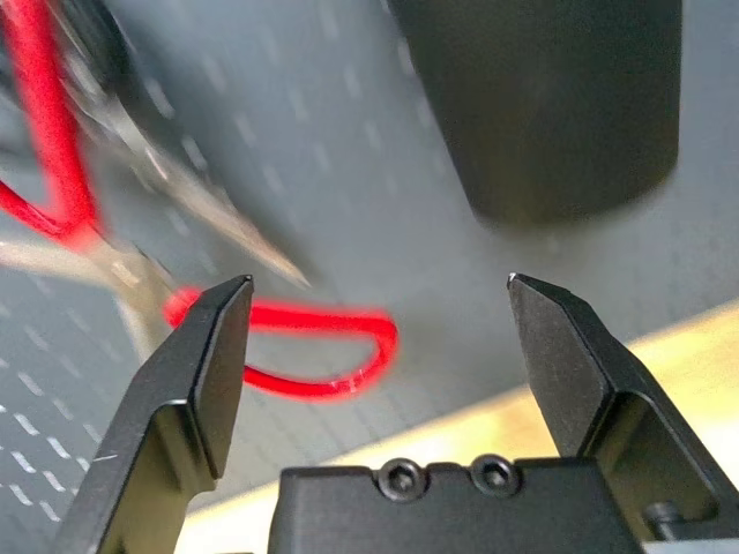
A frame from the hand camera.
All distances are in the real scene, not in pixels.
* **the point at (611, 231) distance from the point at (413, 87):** 5.5 in
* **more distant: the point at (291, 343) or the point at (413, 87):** the point at (291, 343)
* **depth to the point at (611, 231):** 10.0 in
